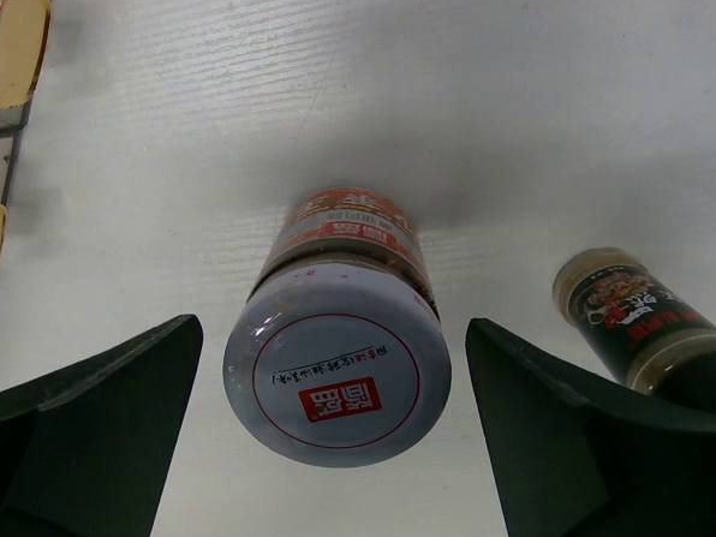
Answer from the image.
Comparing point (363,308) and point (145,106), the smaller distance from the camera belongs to point (363,308).
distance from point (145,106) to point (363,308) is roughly 0.133 m
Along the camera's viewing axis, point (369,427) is 0.128 m out.
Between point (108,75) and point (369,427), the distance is 0.163 m.
